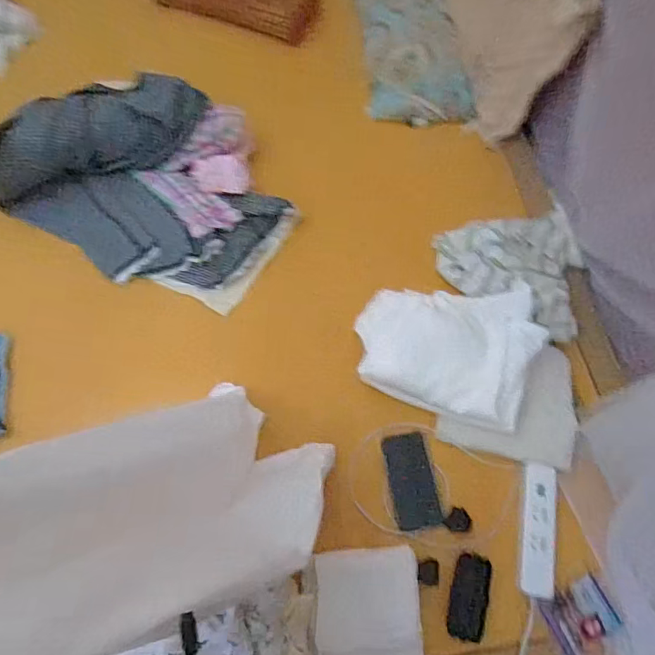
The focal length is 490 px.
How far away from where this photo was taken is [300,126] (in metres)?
1.102

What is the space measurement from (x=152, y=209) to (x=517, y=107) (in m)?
0.757

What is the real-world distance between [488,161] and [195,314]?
71.0 centimetres

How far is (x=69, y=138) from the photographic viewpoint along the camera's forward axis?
97.5cm

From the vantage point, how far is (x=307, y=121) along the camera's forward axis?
1.110 m

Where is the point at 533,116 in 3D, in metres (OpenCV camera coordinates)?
(0.422, -0.432, 0.993)

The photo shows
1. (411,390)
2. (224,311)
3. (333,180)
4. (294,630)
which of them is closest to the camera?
(294,630)

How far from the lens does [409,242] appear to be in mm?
1016

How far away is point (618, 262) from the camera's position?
2.497 ft

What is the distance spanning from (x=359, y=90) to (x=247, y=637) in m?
1.069

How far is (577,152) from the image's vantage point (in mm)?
876

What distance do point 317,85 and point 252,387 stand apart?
72.0 centimetres

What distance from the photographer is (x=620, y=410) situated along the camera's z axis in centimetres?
67.8

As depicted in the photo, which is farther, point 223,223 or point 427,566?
point 223,223

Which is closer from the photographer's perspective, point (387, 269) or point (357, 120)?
point (387, 269)

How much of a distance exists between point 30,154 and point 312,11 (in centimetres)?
74.0

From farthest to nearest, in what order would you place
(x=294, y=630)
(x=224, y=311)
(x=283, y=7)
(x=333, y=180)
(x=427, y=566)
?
1. (x=283, y=7)
2. (x=333, y=180)
3. (x=224, y=311)
4. (x=427, y=566)
5. (x=294, y=630)

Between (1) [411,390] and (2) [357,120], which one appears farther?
(2) [357,120]

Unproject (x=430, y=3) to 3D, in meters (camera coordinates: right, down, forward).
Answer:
(0.250, -0.784, 1.183)

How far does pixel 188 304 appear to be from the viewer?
0.921 meters

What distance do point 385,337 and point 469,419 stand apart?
190mm

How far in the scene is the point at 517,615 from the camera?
685 millimetres

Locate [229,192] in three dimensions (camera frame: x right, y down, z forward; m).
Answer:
(-0.193, -0.266, 0.982)
